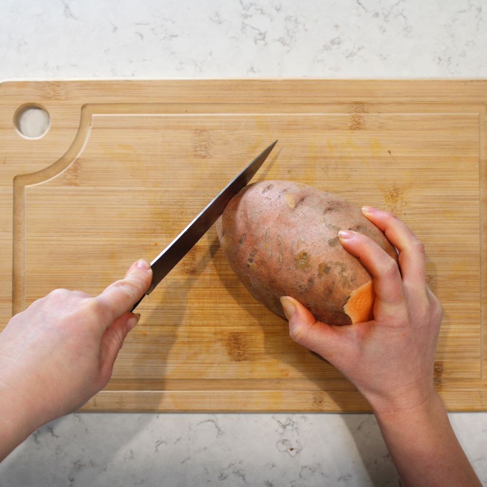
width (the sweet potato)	10.0 cm
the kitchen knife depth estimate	52.6 cm
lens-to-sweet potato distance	47.0 cm
